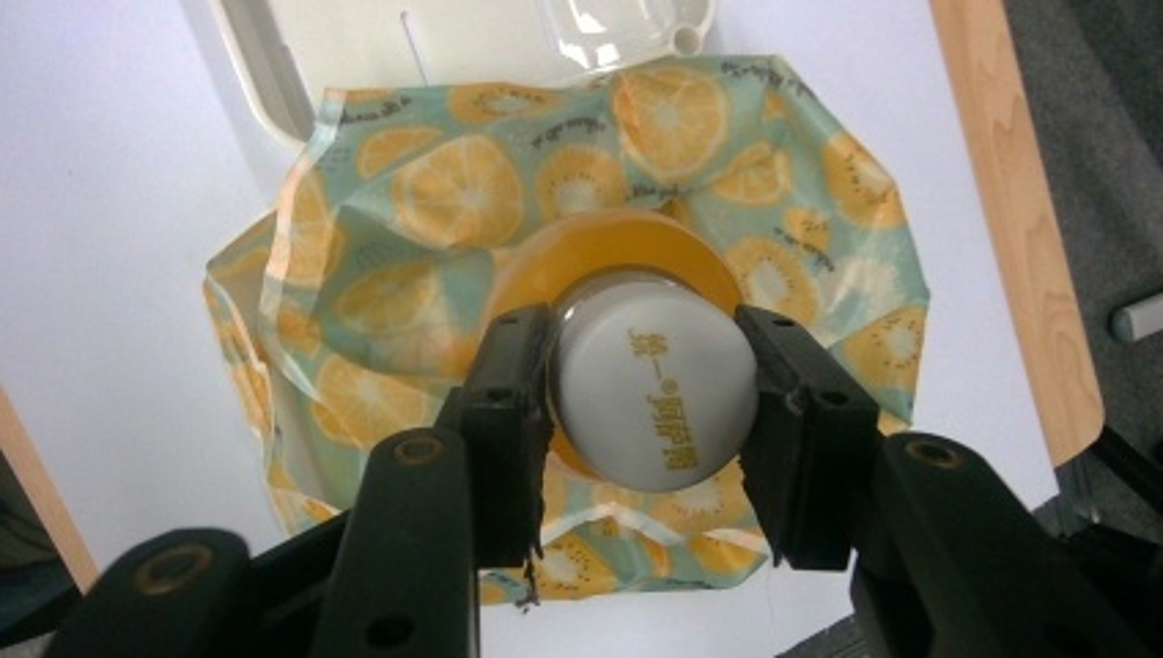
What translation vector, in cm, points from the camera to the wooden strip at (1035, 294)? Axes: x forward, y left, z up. 39.0, -30.0, 2.2
